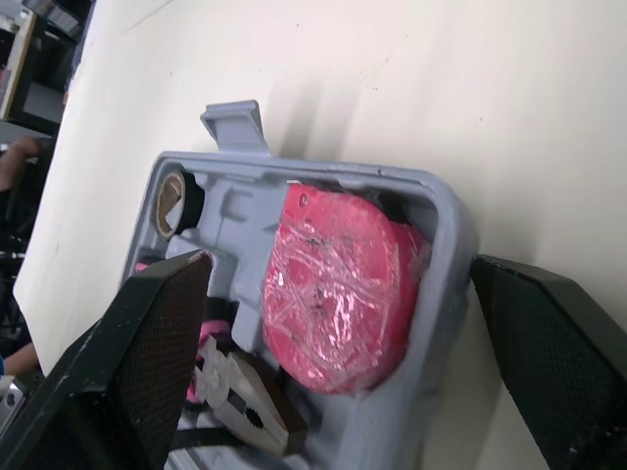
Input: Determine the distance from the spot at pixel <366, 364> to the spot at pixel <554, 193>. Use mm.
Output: 58
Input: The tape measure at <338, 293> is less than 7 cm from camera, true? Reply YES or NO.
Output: NO
